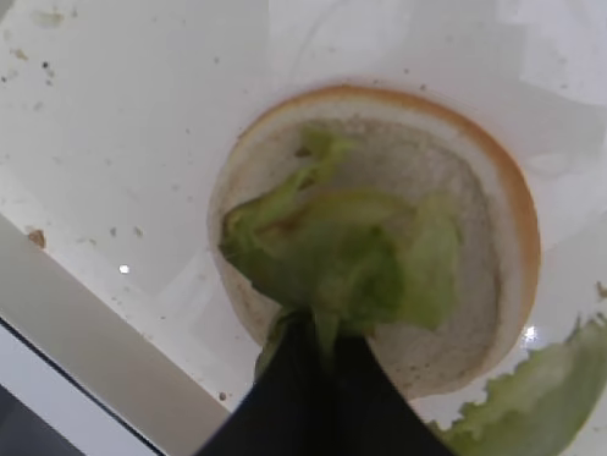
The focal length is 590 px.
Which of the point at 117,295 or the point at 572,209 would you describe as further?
the point at 117,295

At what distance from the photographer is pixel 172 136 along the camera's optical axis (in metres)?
0.176

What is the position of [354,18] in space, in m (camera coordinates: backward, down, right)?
(-0.151, -0.054, 0.013)

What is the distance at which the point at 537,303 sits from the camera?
17.3 centimetres

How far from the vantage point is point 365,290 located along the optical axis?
11.8cm

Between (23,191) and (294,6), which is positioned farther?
(23,191)

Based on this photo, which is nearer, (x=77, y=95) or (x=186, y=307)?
(x=77, y=95)

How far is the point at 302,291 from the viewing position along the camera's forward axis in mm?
118

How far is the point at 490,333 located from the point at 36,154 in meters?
0.146

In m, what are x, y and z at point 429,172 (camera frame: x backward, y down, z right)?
(-0.148, -0.014, 0.032)

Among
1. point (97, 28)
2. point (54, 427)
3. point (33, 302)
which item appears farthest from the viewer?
point (54, 427)

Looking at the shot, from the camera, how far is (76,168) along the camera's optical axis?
18.8cm

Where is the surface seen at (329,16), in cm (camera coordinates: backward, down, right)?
(-15.2, -5.5, 0.7)

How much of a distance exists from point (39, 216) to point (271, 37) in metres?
0.100

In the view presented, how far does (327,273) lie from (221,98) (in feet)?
0.242

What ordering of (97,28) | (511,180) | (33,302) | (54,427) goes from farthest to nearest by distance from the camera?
(54,427) > (33,302) > (97,28) > (511,180)

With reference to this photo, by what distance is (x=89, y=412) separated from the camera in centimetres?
23.8

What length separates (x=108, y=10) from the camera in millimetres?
165

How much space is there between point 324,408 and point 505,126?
89 mm

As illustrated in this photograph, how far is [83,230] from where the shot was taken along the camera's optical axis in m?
0.198

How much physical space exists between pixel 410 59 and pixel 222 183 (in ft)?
0.199

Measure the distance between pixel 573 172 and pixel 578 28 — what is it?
0.121ft

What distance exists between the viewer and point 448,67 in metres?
0.151
